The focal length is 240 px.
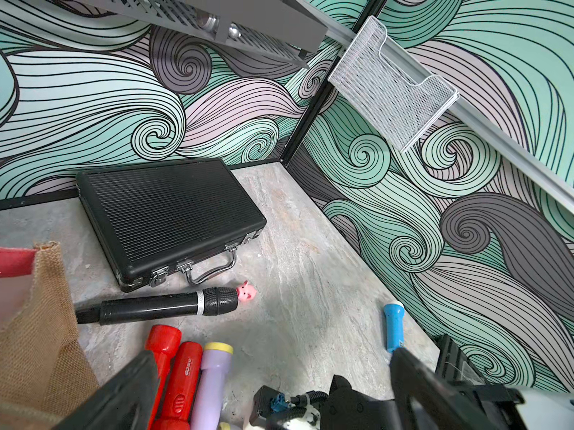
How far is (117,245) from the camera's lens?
1.123ft

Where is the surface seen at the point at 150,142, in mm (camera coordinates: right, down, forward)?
(-288, -143, 492)

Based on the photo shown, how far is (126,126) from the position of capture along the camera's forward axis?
1.427 feet

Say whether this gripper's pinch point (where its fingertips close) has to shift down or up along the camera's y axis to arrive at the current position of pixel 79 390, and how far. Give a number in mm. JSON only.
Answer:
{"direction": "down", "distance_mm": 132}

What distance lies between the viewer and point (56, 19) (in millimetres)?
287

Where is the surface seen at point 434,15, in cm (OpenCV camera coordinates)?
(32.9, -42.1, 57.1)

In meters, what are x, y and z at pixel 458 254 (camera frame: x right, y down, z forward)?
(0.450, 0.099, 0.663)

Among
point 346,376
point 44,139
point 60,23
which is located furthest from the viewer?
point 346,376

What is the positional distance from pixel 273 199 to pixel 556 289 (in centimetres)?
68.1

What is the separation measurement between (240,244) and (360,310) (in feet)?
1.10

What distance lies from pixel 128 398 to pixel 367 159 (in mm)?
757

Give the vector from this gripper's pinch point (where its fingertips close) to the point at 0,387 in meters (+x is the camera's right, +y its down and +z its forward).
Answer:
(-0.171, 0.048, 0.042)

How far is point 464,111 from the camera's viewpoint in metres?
0.57

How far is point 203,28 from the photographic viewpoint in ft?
0.86

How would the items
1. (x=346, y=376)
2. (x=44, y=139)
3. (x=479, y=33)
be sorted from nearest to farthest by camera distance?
(x=44, y=139) → (x=346, y=376) → (x=479, y=33)

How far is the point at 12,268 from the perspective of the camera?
14.8 cm

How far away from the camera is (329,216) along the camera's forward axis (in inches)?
33.97

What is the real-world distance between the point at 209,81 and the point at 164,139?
0.15 m

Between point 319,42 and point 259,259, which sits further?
point 259,259

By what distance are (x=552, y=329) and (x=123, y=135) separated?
39.98 inches

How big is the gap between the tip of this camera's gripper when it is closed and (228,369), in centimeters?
31.2

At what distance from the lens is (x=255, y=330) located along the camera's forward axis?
1.437 ft

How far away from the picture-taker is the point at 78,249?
14.41 inches

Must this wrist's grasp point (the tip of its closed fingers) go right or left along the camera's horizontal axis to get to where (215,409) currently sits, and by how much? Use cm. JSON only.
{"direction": "left", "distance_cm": 9.1}

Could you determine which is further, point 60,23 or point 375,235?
point 375,235

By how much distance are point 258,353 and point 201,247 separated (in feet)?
0.66

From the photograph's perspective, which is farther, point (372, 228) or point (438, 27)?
point (372, 228)
